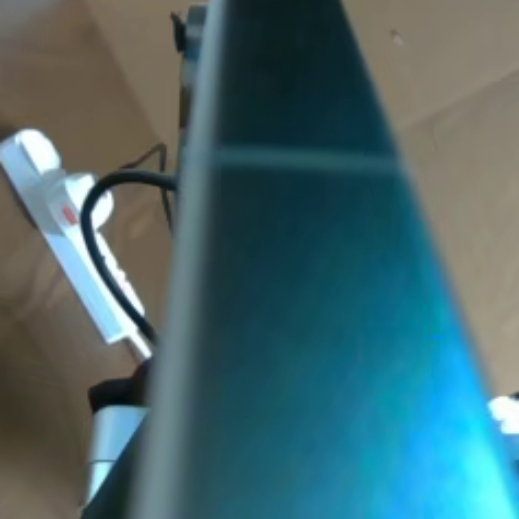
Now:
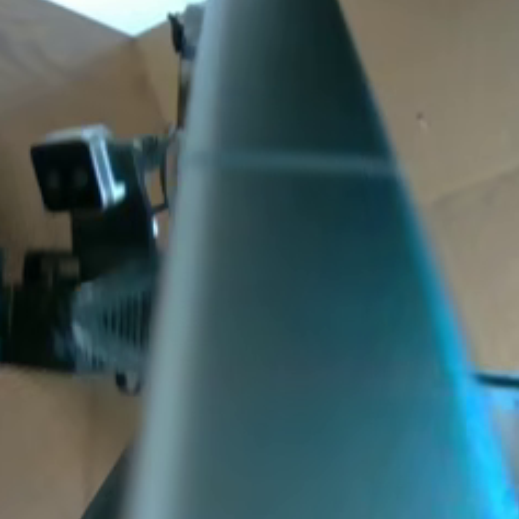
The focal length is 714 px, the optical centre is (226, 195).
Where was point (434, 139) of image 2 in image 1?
[413, 57]
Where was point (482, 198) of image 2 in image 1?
[471, 115]
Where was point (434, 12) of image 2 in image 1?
out of view
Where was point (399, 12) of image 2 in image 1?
out of view
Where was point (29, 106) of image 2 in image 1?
out of view
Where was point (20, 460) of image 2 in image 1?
out of view
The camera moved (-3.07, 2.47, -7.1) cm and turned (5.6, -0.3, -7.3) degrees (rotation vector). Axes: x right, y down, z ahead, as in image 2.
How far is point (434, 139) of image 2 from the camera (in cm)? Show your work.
Match in image 1: (413, 57)
Lens distortion: small
Without the rotation = (413, 57) rotated by (-5.6, 0.3, 7.3) degrees = (426, 153)
Shift in y = 153 - 139 = 14 px
Pixels from centre = 153 - 195 = -42 px
Depth = (focal length × move down - pixels from centre × move ahead) / shift = (714 × 2.47 - (-42) × (-7.1)) / 14 = (1763.58 - 298.2) / 14 = 1465.38 / 14 = 104.7 cm
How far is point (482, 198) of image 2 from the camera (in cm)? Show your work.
Match in image 1: (471, 115)
Lens distortion: small
Without the rotation = (471, 115) rotated by (-5.6, 0.3, 7.3) degrees = (478, 217)
Shift in y = 217 - 198 = 19 px
Pixels from centre = 217 - 195 = 22 px
Depth = (focal length × move down - pixels from centre × move ahead) / shift = (714 × 2.47 - 22 × (-7.1)) / 19 = (1763.58 - (-156.2)) / 19 = 1919.78 / 19 = 101.0 cm
